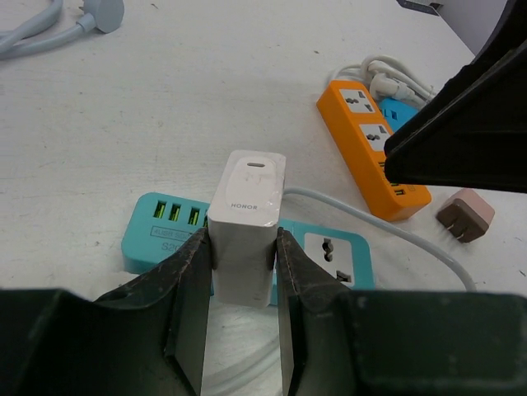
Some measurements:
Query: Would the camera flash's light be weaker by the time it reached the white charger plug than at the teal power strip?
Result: No
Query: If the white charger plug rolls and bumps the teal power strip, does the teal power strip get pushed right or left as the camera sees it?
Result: Right
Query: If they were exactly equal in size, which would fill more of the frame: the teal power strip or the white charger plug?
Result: The white charger plug
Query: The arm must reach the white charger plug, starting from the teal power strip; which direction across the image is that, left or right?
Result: Left
